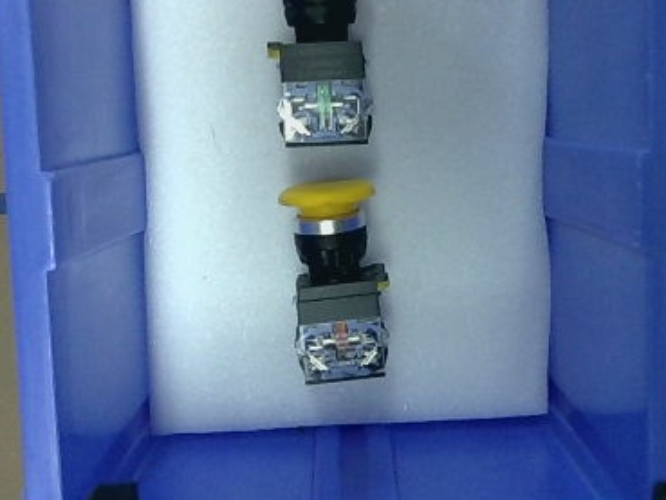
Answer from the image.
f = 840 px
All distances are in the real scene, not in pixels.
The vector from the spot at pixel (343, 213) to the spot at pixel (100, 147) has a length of 9.5 centimeters.
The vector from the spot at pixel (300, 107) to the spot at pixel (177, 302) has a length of 10.2 centimeters.
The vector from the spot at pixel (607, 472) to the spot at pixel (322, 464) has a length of 10.8 centimeters.
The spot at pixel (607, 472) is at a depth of 29.5 centimeters.
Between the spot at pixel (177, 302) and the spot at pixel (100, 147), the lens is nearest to the spot at pixel (100, 147).
